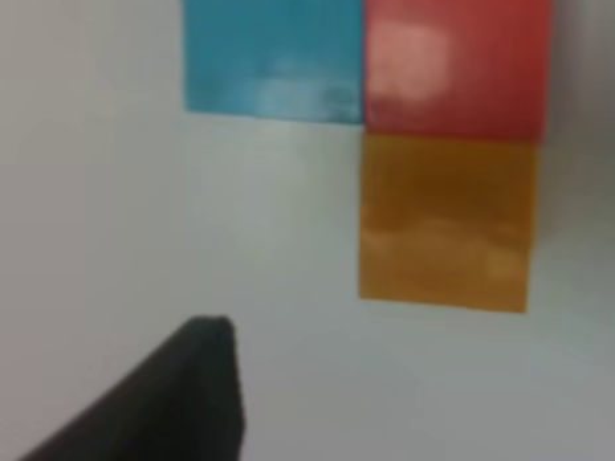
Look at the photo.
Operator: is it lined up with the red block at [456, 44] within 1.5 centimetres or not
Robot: No
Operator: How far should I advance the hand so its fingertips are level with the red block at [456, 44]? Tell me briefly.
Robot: Something like 7.2 centimetres.
